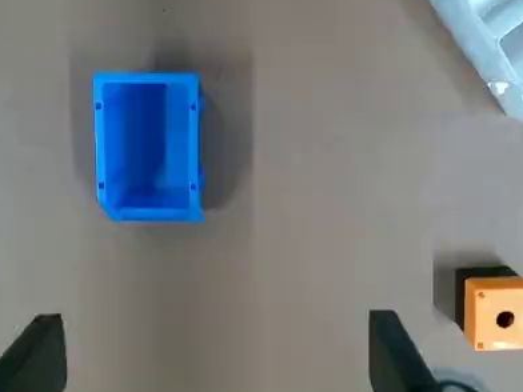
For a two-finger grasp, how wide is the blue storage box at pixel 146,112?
About 11.3cm across.
